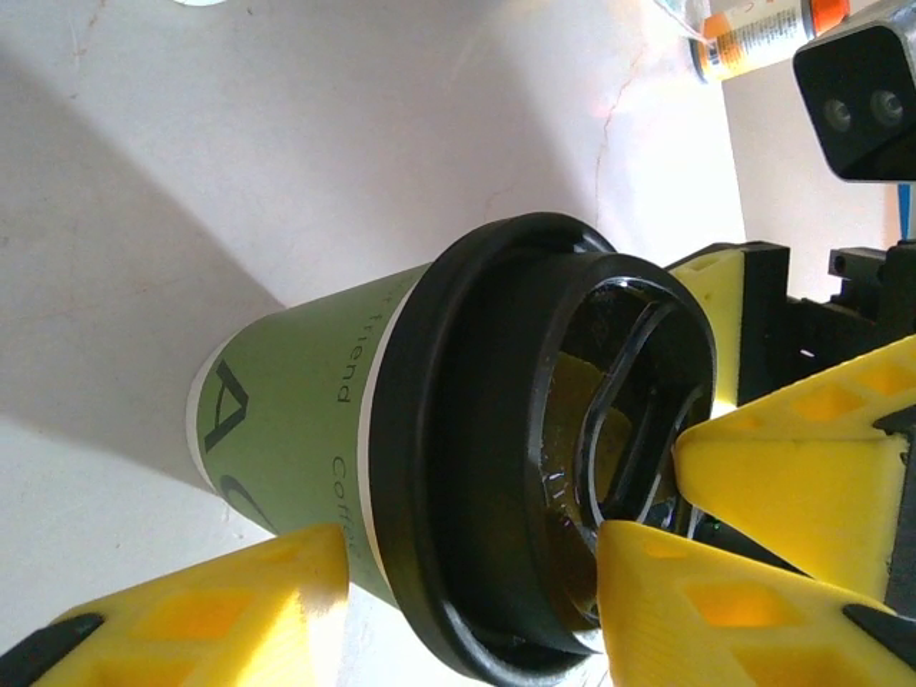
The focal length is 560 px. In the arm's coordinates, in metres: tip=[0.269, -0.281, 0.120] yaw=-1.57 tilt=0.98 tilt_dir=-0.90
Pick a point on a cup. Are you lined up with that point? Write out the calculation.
Cup: at (315, 430)
Spot straight below the gripper: (468, 552)
Offset right in the picture: about -0.014 m
Offset up in the picture: about 0.020 m
Picture right, in the arm's axes = (cos(yaw), sin(yaw)) = (cos(-1.57), sin(-1.57)) = (0.001, -1.000)
Picture up, in the arm's axes = (-sin(yaw), cos(yaw)) = (1.000, 0.001)
Move = offset right * picture right + offset up * picture up = -0.014 * (0.001, -1.000) + 0.020 * (1.000, 0.001) = (0.020, 0.014) m
New position = tip + move = (0.269, -0.281) + (0.020, 0.014) = (0.289, -0.267) m
Length of the move = sqrt(0.020^2 + 0.014^2) = 0.024 m
Lined up (within 0.02 m)? 0.024 >= 0.02, so no
